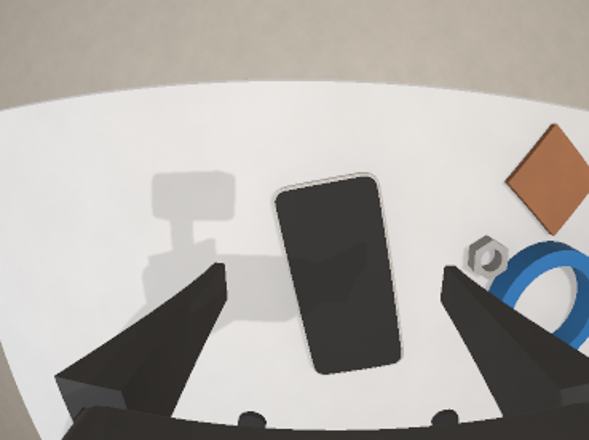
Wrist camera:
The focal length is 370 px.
The tile seen at x=553, y=179 lies at roughly 228 millimetres from the camera.
Relative to my fingers, the tile seen at x=553, y=179 is on my right.
In the gripper's forward direction, the gap from the tips to the surface at x=15, y=290 measures 109 millimetres.
